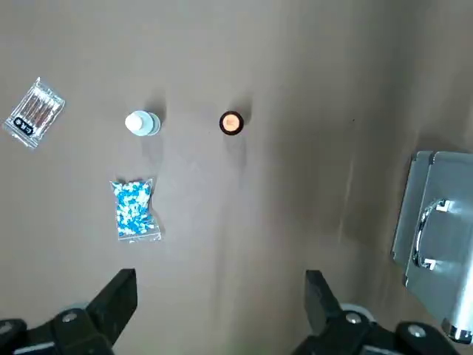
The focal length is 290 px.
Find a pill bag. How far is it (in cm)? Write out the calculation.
Position in the image: (137, 225)
Edges: (132, 182), (140, 240)
Apparent size = √((140 − 132)² + (240 − 182)²) = 59 px
Real size ≈ 13.1 cm
Distance from the camera = focal length × real size ÷ apparent size = 290 × 13.1 ÷ 59 = 64.4 cm
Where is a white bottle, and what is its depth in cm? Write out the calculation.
Position in the image: (142, 123)
Edges: (142, 111), (142, 135)
Apparent size = 135 − 111 = 24 px
Real size ≈ 4.3 cm
Distance from the camera = focal length × real size ÷ apparent size = 290 × 4.3 ÷ 24 = 52.0 cm
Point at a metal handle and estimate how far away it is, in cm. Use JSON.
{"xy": [440, 205], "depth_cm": 42.1}
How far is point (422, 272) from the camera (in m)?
0.46
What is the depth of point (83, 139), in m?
0.59
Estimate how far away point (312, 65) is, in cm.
57.4
